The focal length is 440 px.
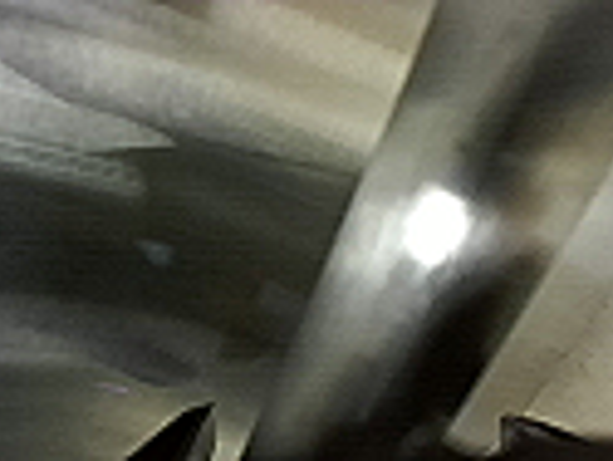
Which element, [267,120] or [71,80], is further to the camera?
[267,120]

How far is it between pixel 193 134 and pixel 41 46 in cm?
5.5

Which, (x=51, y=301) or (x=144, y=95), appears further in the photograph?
(x=51, y=301)

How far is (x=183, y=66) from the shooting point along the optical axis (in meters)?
0.15

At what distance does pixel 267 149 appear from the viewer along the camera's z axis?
0.18 metres

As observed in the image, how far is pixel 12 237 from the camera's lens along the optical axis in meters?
0.17

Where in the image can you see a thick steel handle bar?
[409, 247]

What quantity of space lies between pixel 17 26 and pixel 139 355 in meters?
0.15

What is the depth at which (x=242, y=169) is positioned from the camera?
18.3 cm

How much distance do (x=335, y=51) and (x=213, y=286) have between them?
11.8 centimetres

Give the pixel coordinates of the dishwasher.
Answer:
(76, 247)

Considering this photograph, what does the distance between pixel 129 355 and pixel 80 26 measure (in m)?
0.15

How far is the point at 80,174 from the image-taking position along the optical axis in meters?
0.16

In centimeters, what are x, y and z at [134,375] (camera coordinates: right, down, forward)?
(-8.6, 7.3, 22.2)

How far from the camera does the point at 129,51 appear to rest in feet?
0.48

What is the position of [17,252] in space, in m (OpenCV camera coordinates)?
(-0.112, 0.009, 0.170)

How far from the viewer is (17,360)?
0.639 feet

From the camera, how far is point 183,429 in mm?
111
